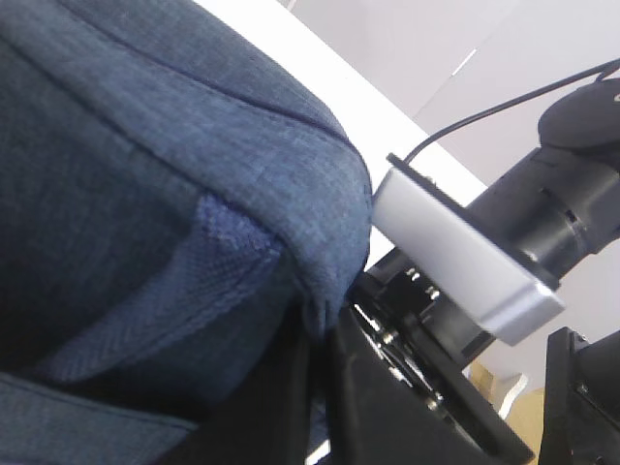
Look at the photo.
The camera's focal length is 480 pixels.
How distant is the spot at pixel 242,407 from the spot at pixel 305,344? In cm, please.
2.4
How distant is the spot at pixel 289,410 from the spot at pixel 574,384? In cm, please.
44.0
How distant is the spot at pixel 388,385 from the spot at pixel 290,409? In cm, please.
1.9
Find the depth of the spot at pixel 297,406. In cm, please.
7.6
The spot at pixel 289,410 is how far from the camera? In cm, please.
7.4
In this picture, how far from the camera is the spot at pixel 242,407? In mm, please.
75
